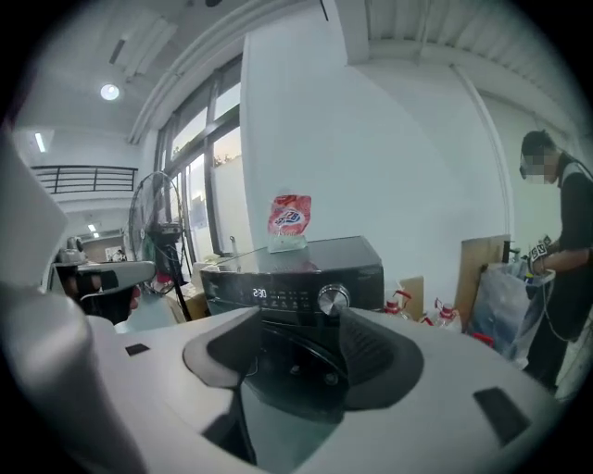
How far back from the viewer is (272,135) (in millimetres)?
1092

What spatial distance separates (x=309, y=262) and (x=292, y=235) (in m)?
0.238

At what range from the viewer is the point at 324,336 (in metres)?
0.291

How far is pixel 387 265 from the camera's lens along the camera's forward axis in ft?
3.087

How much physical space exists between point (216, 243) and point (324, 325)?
2.175 metres

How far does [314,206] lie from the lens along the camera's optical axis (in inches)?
42.03

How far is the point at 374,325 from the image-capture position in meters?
0.061

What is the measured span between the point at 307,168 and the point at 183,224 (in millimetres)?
2643

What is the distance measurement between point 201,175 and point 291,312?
2629 mm

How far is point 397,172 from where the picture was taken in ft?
2.710

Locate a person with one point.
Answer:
(565, 251)

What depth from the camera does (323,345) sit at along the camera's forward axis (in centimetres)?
29.2

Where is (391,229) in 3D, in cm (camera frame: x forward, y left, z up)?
(90.1, -65.9, 7.7)

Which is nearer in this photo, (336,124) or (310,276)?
(310,276)

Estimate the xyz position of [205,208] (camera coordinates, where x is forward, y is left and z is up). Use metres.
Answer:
(1.996, 1.515, 0.502)

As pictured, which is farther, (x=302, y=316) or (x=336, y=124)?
(x=336, y=124)

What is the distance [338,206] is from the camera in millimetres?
1007

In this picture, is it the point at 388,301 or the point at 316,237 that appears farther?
the point at 316,237
